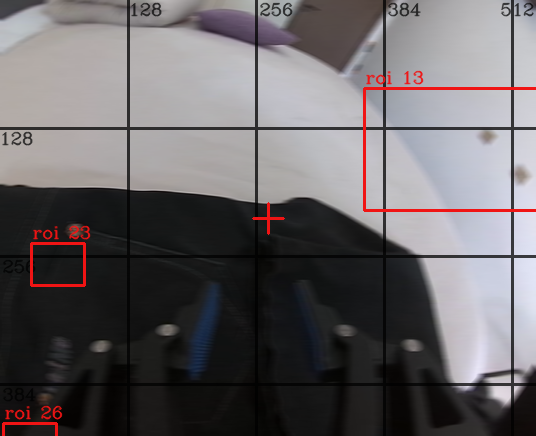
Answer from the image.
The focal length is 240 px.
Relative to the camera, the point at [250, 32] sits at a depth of 736 mm.
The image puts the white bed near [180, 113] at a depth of 286 mm.
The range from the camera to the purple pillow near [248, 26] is 720 mm.
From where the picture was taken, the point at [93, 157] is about 186 mm away.
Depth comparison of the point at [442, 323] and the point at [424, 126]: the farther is the point at [424, 126].
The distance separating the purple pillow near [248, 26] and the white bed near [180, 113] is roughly 775 mm.
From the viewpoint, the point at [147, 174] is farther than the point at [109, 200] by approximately 63 mm.
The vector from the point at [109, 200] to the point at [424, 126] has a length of 2219 mm.
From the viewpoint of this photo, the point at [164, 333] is 68 mm away.
